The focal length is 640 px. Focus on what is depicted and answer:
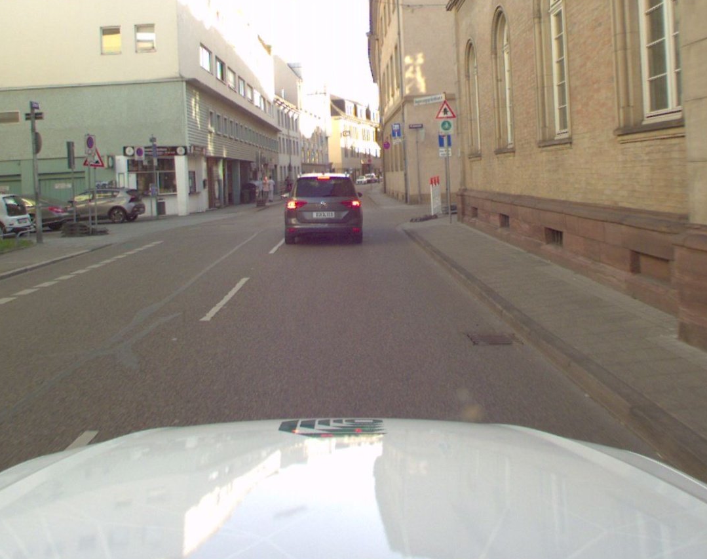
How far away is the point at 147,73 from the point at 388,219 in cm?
1510

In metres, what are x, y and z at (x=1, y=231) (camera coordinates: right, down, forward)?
(-10.08, -1.37, 17.68)

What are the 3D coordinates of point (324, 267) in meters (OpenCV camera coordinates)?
(-0.52, -0.23, 10.94)

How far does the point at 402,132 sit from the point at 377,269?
19.2m

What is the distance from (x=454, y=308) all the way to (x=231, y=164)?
37.2m

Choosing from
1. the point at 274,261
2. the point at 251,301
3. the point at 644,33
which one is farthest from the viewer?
the point at 274,261

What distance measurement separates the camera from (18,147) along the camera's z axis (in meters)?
28.4

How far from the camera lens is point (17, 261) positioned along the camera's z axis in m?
13.5

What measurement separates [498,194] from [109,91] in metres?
22.0

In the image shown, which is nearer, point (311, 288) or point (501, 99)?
point (311, 288)

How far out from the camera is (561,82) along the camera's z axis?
9.26 meters

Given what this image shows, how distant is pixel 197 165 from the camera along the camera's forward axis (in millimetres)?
32450

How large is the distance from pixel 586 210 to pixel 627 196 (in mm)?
1171

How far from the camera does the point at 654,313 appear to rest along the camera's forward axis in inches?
248

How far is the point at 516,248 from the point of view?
37.4 ft

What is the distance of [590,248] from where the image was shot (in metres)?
8.20

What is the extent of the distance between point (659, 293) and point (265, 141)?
50899mm

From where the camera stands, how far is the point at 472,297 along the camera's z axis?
8377mm

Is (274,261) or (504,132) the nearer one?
(274,261)

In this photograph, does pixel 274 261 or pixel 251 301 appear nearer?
pixel 251 301

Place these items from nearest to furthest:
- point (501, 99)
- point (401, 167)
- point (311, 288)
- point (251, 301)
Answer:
point (251, 301), point (311, 288), point (501, 99), point (401, 167)

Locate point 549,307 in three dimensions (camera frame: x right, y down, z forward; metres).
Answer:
(2.04, 0.25, 6.93)

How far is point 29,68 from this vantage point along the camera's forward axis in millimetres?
28103
